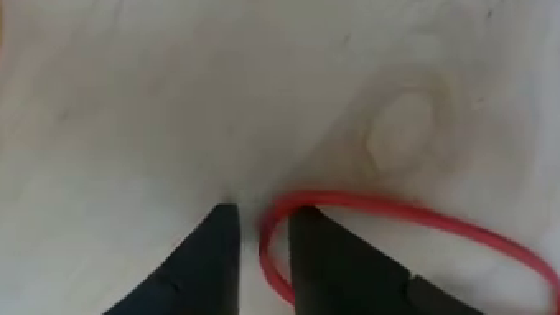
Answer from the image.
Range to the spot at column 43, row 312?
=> roughly 105 millimetres
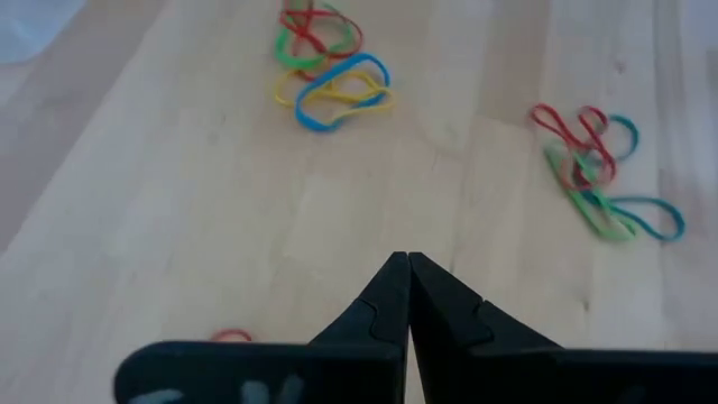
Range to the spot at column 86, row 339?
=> roughly 181 millimetres
